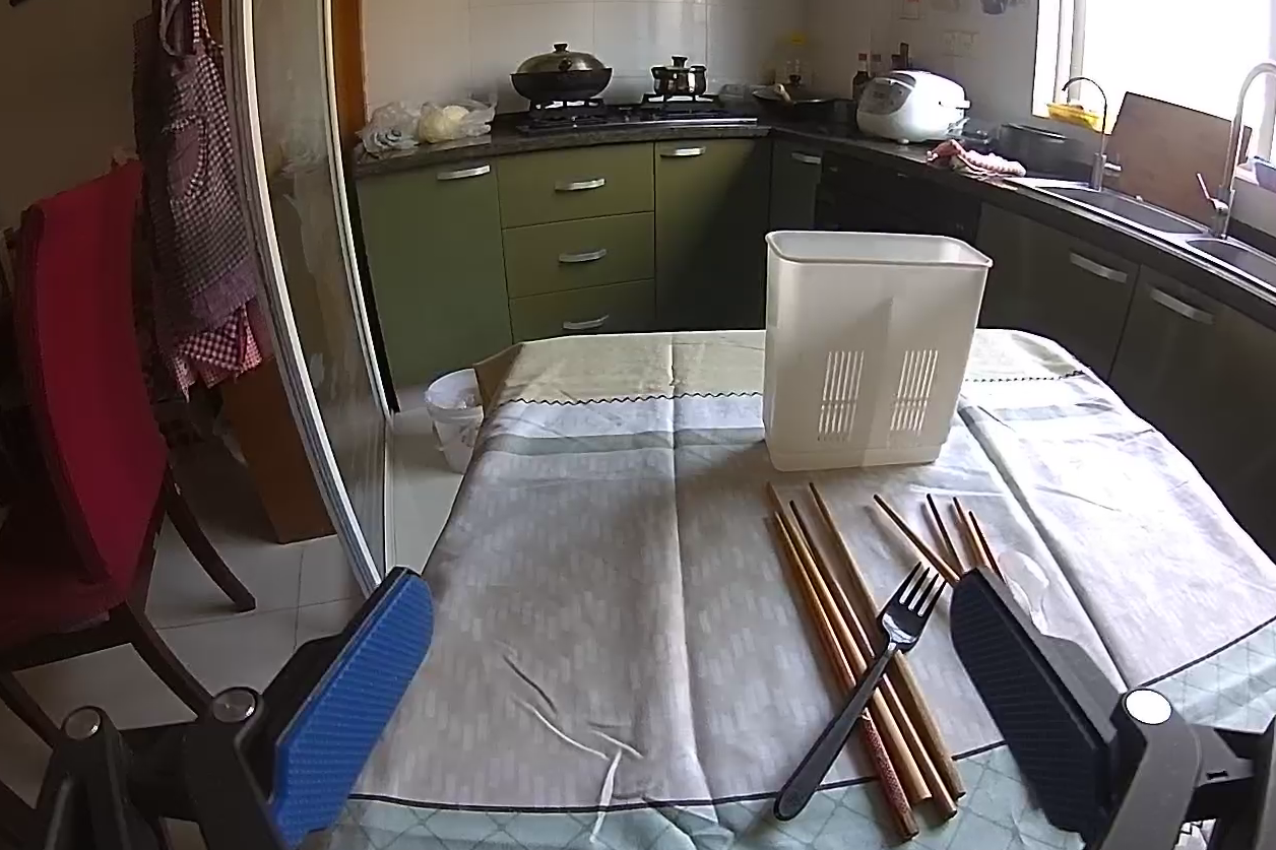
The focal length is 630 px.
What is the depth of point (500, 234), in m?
1.685
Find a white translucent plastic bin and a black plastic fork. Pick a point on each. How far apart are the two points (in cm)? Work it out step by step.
White translucent plastic bin: pixel (873, 320), depth ≈ 37.4 cm
Black plastic fork: pixel (906, 613), depth ≈ 31.1 cm
Offset across the image ≈ 16.5 cm
Depth offset = 37.4 - 31.1 = 6.3 cm
Straight-line distance = √(offset across the image² + depth offset²) = √(16.5² + 6.3²) = 17.7 cm
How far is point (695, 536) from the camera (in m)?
0.378
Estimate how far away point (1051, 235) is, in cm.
100.7
